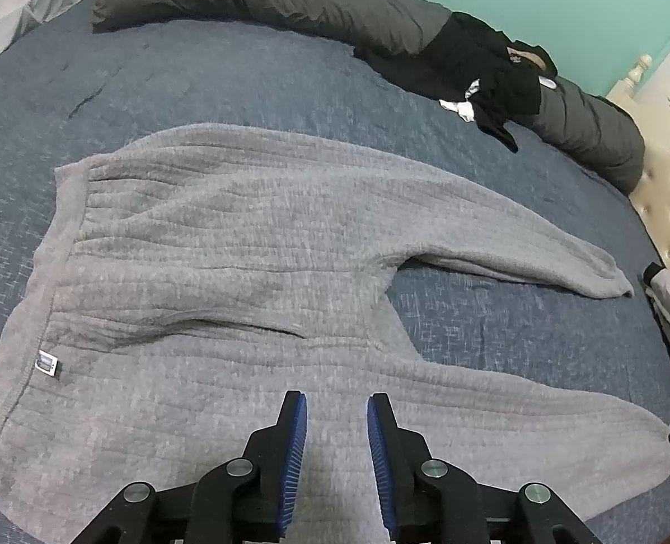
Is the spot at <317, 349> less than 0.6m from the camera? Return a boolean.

True

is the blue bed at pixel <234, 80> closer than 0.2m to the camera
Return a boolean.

False

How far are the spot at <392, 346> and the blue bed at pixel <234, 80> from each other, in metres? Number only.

0.465

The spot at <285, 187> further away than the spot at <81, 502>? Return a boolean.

True

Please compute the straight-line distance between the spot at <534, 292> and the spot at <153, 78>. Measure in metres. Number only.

0.655

